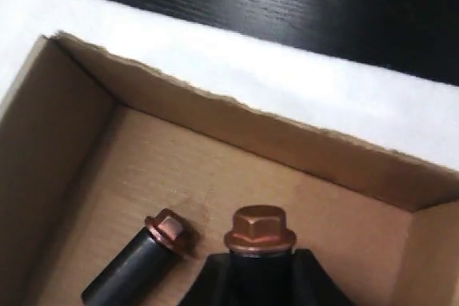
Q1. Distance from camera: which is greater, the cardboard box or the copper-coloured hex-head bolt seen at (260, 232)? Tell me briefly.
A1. The cardboard box is the more distant one.

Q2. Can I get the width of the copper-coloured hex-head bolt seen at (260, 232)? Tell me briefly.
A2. Something like 1.5 cm.

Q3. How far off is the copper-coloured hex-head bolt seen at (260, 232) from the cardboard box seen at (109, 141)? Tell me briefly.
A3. Approximately 11.2 cm.

